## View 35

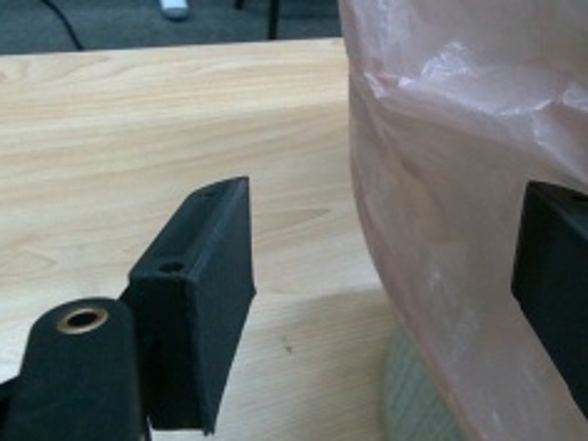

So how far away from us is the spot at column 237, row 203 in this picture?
10.0 centimetres
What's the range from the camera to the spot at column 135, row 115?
40.0 centimetres
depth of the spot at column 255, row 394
28.5 centimetres
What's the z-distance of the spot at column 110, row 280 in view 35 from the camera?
31.5 centimetres
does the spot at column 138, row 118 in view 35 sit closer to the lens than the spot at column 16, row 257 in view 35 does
no
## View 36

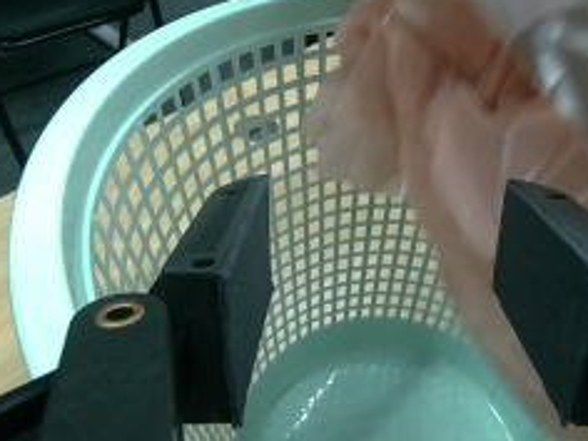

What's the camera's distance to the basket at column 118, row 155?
17.1 centimetres
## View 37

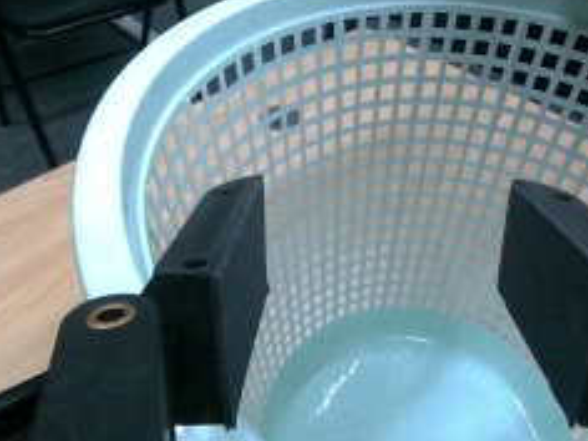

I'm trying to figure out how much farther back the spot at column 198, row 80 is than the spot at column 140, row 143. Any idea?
3.0 centimetres
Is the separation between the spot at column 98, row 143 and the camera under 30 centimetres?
yes
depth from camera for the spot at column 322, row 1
22.2 centimetres
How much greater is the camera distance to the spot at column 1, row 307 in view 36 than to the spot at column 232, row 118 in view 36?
19.5 centimetres
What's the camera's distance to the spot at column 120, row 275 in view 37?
10.3 centimetres
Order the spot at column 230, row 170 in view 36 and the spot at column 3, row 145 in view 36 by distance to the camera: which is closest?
the spot at column 230, row 170 in view 36
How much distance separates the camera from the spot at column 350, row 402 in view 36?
28.6 centimetres
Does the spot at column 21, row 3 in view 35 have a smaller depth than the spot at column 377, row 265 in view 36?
no
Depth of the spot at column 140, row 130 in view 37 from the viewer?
16.0 centimetres
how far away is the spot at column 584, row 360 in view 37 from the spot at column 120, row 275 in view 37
7.9 centimetres
